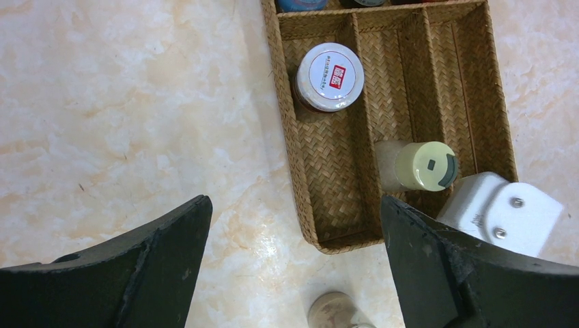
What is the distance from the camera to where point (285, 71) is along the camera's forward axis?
12.13 inches

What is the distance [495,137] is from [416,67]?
0.432 ft

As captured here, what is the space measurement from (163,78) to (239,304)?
10.97 inches

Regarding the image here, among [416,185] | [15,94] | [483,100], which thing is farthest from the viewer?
[483,100]

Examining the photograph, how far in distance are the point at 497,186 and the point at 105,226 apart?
367 mm

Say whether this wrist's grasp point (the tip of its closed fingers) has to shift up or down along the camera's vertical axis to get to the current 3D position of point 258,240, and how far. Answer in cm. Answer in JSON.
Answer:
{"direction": "down", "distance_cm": 7.2}

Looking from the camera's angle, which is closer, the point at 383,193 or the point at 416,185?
the point at 416,185

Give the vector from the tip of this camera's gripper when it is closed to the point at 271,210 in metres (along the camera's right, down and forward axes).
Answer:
(-0.028, 0.037, 0.208)

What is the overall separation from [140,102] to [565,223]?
60.3 cm

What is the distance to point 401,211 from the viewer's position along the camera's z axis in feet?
0.40

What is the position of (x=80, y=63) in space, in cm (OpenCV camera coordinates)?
(-23.6, -11.0, 32.2)

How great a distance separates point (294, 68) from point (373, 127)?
0.12 meters

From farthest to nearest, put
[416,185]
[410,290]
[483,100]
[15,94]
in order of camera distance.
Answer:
[483,100], [15,94], [416,185], [410,290]

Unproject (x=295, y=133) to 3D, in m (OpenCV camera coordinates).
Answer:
(0.001, -0.032, 0.309)

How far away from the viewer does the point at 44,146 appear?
1.035 feet

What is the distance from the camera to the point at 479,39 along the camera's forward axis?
0.36 meters

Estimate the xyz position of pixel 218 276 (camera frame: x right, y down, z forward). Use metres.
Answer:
(-0.090, 0.132, 0.347)

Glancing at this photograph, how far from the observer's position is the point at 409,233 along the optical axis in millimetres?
111

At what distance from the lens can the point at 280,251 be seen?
0.36 meters

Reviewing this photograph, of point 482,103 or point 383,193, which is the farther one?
point 482,103

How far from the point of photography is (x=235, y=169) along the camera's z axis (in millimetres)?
350

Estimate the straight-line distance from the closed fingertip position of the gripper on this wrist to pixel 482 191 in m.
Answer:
0.10

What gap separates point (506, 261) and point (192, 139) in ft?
1.06

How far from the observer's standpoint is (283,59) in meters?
0.31

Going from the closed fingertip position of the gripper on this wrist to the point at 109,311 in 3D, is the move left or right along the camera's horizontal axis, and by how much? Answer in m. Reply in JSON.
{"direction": "left", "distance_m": 0.043}

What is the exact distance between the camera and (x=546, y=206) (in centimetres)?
15.7

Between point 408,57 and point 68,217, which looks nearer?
point 68,217
